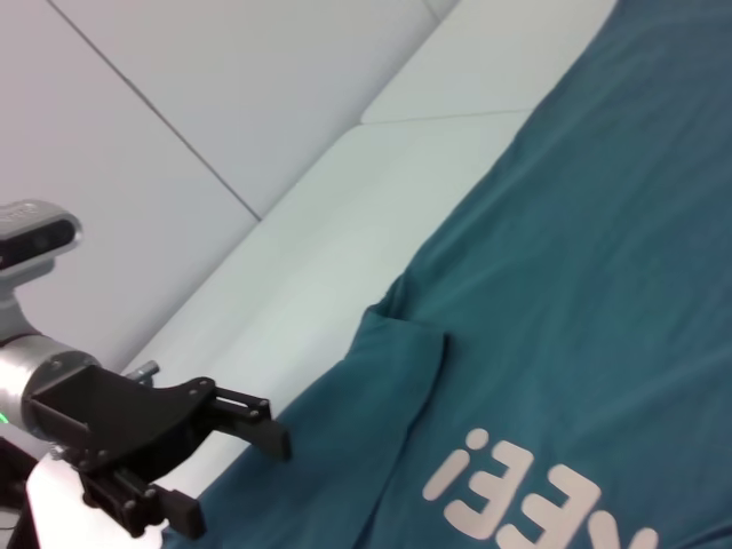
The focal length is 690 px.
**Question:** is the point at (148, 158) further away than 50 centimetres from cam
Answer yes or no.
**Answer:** yes

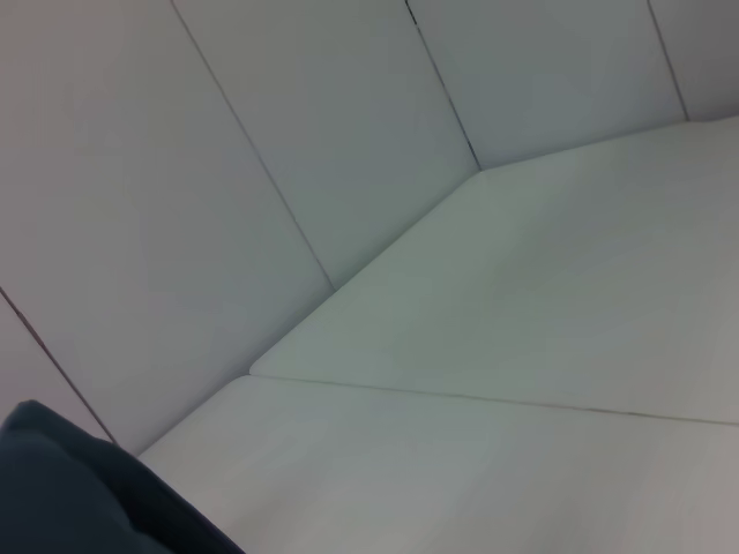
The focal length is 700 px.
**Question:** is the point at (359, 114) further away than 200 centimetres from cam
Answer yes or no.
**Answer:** no

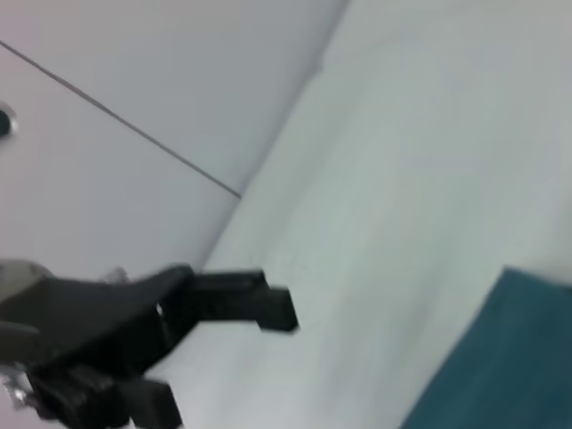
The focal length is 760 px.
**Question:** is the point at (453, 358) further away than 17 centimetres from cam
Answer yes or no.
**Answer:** yes

